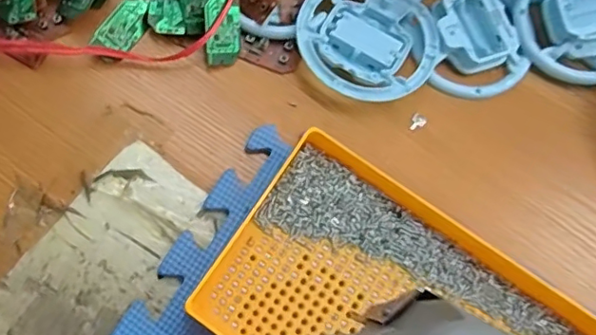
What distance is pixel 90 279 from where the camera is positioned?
1.147 ft

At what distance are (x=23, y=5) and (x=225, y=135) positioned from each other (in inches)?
7.19

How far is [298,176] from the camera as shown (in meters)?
0.38

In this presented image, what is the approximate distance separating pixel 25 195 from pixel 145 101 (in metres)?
0.11

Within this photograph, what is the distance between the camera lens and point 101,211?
0.36 meters

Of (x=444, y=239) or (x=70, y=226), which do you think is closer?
(x=70, y=226)

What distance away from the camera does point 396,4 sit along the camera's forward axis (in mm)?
451

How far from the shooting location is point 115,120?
0.39 meters

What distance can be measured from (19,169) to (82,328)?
122mm

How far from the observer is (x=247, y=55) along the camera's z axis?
0.42 meters

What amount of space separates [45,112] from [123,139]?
0.203ft

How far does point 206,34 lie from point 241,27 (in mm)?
30

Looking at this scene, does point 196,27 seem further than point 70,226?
Yes

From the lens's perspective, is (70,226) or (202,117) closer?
(70,226)

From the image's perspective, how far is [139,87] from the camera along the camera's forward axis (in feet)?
1.30

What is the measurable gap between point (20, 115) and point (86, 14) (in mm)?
96

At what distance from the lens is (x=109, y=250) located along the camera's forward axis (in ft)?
1.17

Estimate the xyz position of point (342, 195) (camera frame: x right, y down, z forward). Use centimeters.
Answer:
(2.7, 1.9, 38.2)

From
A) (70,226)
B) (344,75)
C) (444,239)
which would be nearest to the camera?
(70,226)

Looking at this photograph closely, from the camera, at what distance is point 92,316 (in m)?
0.34

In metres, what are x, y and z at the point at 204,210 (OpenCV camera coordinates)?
(-0.067, 0.030, 0.380)

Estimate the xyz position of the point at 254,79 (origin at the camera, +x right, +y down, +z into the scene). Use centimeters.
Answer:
(-3.6, -6.9, 42.5)

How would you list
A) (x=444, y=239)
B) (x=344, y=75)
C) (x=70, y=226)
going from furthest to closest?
1. (x=344, y=75)
2. (x=444, y=239)
3. (x=70, y=226)
